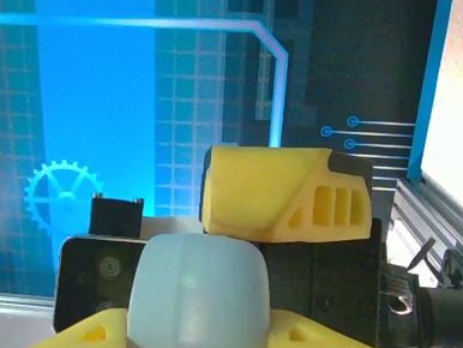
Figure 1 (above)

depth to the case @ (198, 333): 0.075 m
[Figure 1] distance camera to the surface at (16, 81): 0.744 m
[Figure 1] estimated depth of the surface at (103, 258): 0.187 m
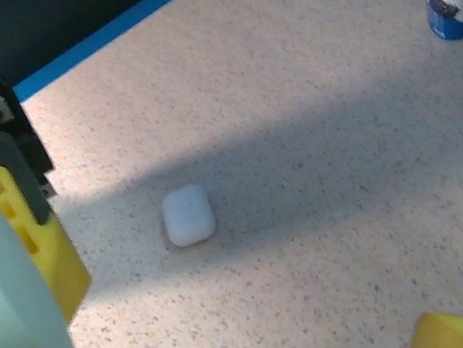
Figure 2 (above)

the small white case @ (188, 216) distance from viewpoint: 0.419 m
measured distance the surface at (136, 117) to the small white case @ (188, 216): 0.195 m
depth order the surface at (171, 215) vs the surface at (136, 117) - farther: the surface at (136, 117)
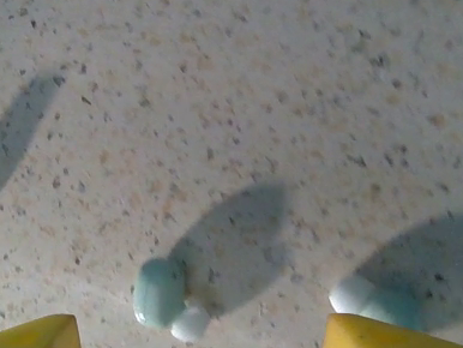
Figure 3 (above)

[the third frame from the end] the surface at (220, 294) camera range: 0.079 m
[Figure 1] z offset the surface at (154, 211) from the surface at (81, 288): 0.632 m
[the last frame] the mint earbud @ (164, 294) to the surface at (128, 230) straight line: 0.027 m
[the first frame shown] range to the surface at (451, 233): 0.591 m
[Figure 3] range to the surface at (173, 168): 0.145 m
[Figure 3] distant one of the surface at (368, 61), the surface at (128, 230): the surface at (128, 230)
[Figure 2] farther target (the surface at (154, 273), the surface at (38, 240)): the surface at (154, 273)
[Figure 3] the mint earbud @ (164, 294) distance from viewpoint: 0.136 m
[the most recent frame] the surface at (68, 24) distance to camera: 0.148 m
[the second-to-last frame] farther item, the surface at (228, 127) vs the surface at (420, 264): the surface at (228, 127)
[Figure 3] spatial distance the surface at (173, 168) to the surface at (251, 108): 0.030 m
